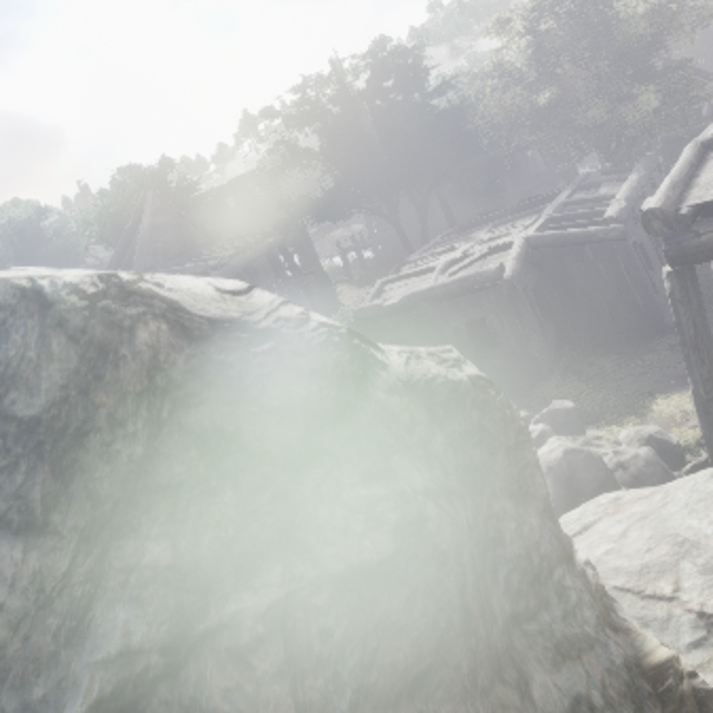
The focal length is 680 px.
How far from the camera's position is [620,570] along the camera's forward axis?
7.65m

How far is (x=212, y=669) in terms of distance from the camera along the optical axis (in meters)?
1.20

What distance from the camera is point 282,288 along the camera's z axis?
30.5 metres

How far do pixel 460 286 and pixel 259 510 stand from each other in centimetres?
1661

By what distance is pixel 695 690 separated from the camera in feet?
8.25

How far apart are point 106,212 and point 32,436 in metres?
41.2

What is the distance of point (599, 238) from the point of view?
18.1 metres

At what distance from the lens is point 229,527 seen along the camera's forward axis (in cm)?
145

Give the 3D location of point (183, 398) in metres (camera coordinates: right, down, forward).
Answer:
(-0.39, 0.09, 1.50)

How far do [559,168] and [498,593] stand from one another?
131 ft

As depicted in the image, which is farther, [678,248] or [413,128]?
[413,128]

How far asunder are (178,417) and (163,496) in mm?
169

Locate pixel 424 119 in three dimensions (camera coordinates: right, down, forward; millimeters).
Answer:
(3322, -12076, 33852)

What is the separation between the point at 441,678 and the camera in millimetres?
1482

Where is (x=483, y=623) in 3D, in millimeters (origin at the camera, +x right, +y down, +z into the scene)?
(280, 609, 1735)

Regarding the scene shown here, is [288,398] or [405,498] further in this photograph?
[288,398]

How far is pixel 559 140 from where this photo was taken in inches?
1097

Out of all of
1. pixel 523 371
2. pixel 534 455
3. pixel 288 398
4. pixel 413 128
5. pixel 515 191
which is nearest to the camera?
pixel 288 398

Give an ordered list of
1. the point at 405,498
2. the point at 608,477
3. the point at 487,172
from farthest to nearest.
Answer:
the point at 487,172 → the point at 608,477 → the point at 405,498

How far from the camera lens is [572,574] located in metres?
2.46

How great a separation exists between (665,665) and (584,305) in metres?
17.5

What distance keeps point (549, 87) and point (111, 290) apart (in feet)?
93.6

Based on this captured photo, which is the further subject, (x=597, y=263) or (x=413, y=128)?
(x=413, y=128)
